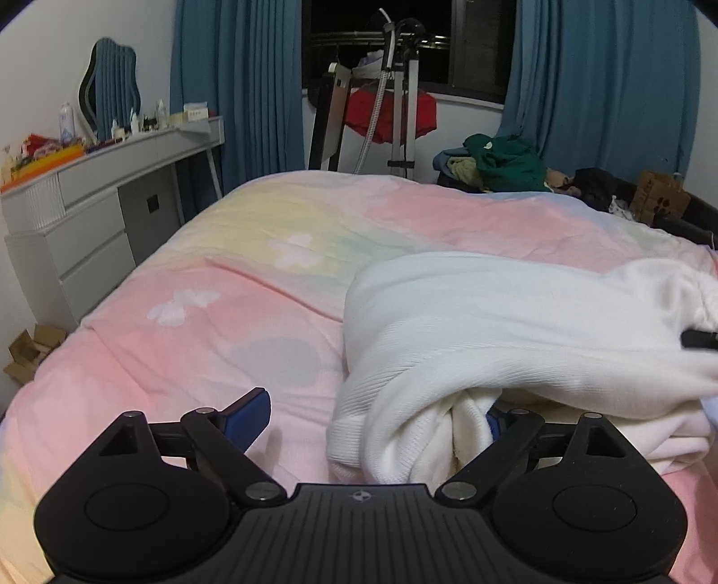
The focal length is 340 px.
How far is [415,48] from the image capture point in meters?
0.89

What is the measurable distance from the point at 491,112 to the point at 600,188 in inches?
27.11

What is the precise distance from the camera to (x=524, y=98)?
126.2 centimetres

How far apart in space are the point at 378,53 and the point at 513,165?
4.489 feet

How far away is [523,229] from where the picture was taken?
0.52 meters

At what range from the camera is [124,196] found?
134.5 centimetres

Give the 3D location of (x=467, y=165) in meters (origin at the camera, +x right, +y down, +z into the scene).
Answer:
(0.462, -0.653, 1.344)

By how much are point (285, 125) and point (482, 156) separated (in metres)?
1.03

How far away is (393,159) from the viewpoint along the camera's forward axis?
128.1 cm

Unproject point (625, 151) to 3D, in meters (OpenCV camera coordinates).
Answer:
(1.476, -0.909, 1.293)

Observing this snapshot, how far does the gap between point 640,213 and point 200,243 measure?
2.01m

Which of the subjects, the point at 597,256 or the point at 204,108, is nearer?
the point at 597,256

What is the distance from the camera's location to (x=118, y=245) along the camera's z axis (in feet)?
3.27

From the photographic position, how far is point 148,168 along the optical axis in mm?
1065

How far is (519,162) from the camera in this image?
1.23m

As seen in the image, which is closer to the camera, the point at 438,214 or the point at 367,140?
the point at 438,214

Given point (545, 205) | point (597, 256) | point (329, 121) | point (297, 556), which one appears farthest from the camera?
point (329, 121)
